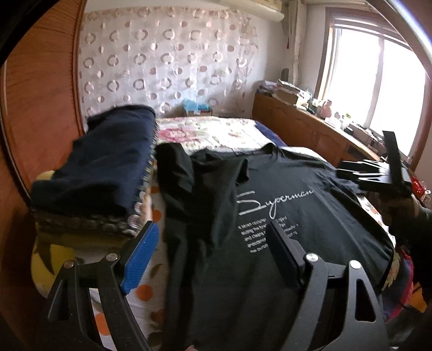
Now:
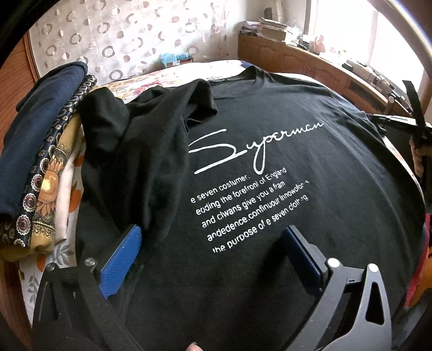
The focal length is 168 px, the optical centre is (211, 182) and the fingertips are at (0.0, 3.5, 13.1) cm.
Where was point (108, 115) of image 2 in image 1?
[183, 166]
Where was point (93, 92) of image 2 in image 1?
[171, 144]
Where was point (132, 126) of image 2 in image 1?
[205, 180]
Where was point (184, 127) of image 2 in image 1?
[235, 187]
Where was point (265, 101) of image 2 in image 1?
[277, 173]
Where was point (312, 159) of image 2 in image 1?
[302, 212]
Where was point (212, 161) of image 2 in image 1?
[246, 209]
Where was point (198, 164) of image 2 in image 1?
[240, 209]
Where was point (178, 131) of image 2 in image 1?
[233, 190]
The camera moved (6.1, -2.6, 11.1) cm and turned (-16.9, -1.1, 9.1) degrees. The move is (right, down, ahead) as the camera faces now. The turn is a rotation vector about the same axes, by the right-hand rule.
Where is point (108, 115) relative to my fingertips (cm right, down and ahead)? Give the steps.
Same point in image 1: (183, 166)
Lens distortion: too large to triangulate
Depth ≈ 14.9 cm
Right of the camera ≈ -11.5 cm
Down from the camera ≈ -7.4 cm
From the fingertips = (right, down, depth) - fingertips = (-11.5, -7.4, 14.9) - (0.0, 3.5, 13.1) = (-11.5, -10.9, 1.8) cm
Between the fingers? no
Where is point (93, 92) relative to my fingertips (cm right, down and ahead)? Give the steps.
Same point in image 1: (171, 144)
Lens distortion: too large to triangulate
Depth ≈ 14.4 cm
Right of the camera ≈ -14.4 cm
Down from the camera ≈ -10.9 cm
From the fingertips = (right, down, depth) - fingertips = (-14.4, -10.9, 14.4) - (0.0, 3.5, 13.1) = (-14.4, -14.4, 1.3) cm
Between the fingers? no
